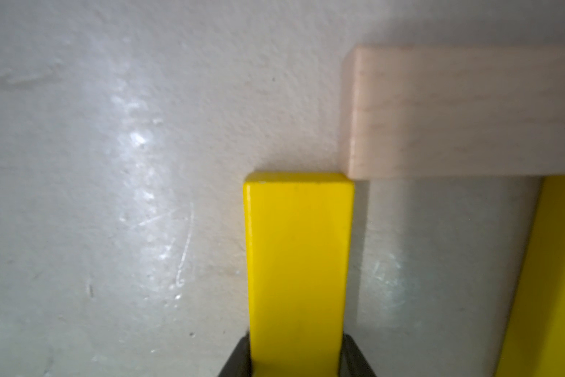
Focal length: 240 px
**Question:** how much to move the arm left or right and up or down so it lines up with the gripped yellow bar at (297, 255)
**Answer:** Left by 0mm, up by 47mm.

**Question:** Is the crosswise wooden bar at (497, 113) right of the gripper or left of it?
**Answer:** Right.

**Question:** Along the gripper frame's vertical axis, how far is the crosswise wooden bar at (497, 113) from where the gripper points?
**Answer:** Up by 82mm.

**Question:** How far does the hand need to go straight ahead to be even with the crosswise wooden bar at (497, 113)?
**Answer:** 5mm.

